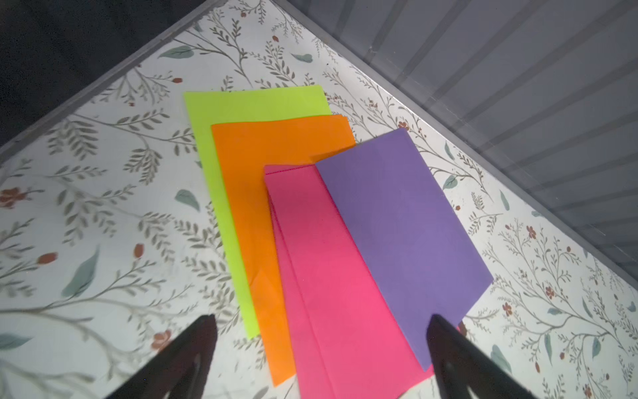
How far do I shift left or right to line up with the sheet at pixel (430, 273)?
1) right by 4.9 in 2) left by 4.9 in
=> 1
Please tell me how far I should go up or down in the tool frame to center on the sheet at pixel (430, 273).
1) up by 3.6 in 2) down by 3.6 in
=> 2
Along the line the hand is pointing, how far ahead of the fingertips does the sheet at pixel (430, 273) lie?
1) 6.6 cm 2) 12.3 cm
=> 2
